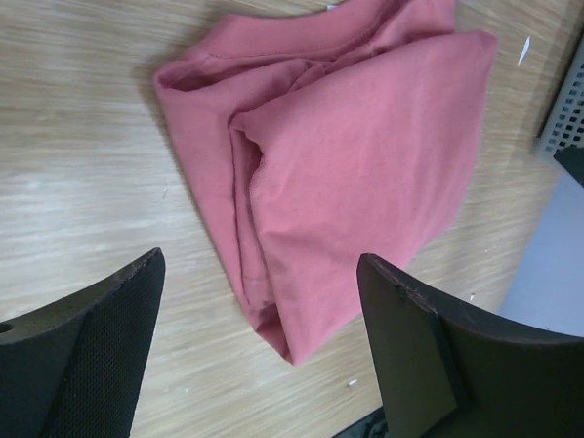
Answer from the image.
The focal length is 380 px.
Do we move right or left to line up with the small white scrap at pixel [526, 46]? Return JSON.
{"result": "right"}

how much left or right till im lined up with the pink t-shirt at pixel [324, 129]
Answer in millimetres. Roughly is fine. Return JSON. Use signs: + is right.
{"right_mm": 37}

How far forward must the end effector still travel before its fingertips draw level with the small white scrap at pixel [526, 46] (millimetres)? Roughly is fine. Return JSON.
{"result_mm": 316}

